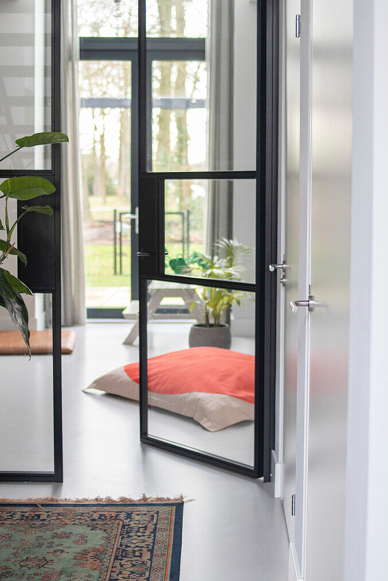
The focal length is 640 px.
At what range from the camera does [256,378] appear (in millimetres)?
2924

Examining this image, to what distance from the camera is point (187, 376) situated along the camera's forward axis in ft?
11.0

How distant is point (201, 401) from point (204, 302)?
1.73ft

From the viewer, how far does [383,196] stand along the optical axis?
101 cm

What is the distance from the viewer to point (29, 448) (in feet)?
9.81

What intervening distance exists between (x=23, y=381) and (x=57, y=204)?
848 mm

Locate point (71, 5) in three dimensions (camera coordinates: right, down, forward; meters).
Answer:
(-1.18, -2.75, 6.12)

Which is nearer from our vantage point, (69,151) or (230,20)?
(230,20)

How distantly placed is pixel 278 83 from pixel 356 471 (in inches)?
81.1

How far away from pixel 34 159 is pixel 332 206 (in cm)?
189

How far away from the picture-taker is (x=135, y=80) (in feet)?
21.9

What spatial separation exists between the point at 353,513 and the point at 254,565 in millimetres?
1208

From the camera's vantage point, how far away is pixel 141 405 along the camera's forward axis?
3.47m

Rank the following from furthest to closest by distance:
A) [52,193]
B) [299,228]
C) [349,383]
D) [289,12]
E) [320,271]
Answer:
[52,193], [289,12], [299,228], [320,271], [349,383]

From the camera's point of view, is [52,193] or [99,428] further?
[99,428]

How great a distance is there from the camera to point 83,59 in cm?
662

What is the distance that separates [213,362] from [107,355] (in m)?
2.21

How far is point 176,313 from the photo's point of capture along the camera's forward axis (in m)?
3.31

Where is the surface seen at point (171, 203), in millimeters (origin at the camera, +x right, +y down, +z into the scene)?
(-113, -448, 3277)

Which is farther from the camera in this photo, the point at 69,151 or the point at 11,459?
the point at 69,151

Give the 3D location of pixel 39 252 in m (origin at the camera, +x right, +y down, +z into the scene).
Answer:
(-0.71, -0.18, 2.93)

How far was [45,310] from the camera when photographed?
117 inches

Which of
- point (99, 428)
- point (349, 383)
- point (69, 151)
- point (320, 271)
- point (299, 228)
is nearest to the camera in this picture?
point (349, 383)
